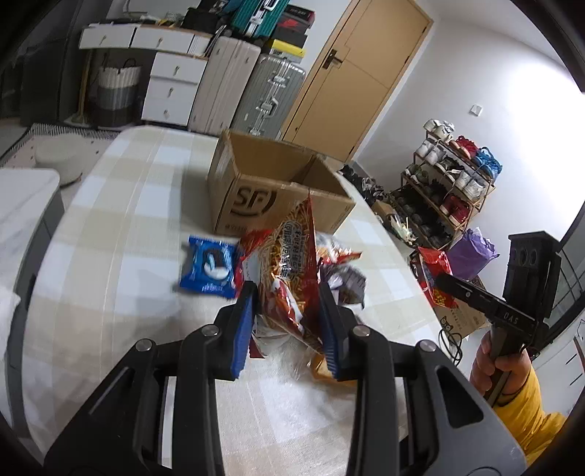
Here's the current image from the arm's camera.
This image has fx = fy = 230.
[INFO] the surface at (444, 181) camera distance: 143.8 centimetres
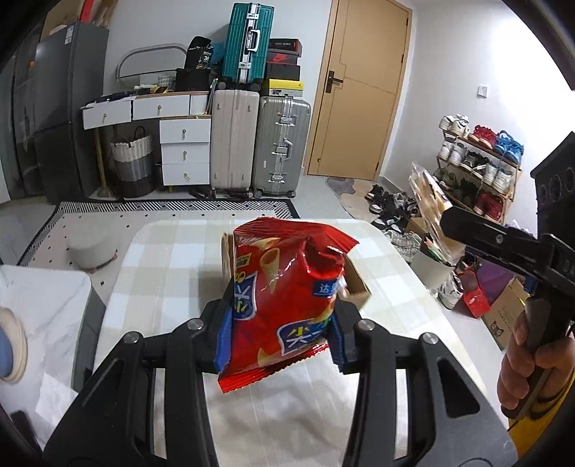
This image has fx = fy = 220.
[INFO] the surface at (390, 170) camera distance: 226.0 centimetres
